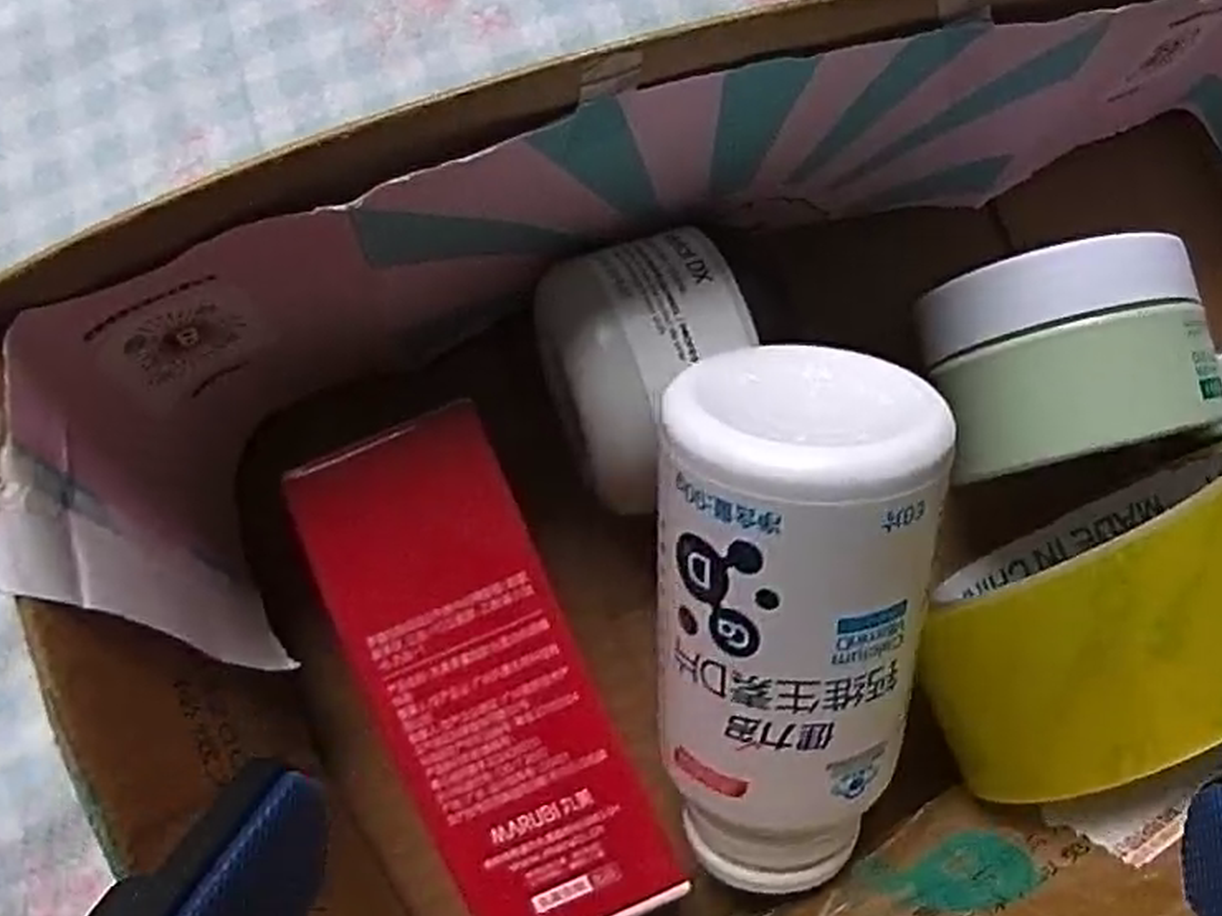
<question>If this photo were rotated 90 degrees clockwise, would the yellow tape roll be above or below the white bottle at <794, 614>?</question>
<answer>below</answer>
<question>Should a gripper that must stay clear of the yellow tape roll avoid moving left from the white jar at <637, 349>, as seen by the camera?</question>
<answer>no</answer>
<question>If the picture were flipped upside down, would the white jar at <637, 349> be below the yellow tape roll?</question>
<answer>yes</answer>
<question>In standard image coordinates, is the x value of the pale green jar at <1067, 357> less than half the image width?</question>
<answer>no</answer>
<question>If you rotated the image a full 360 degrees, which side of the white bottle at <794, 614> would the pale green jar at <1067, 357> be on, left or right?</question>
<answer>right</answer>
